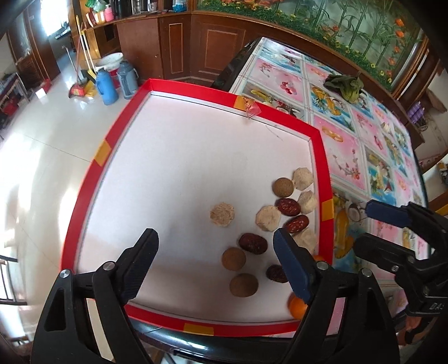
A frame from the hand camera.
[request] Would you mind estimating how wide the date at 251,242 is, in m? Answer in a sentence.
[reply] I'd estimate 0.018 m.
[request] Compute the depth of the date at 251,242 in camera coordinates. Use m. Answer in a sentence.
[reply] It's roughly 0.146 m from the lens.
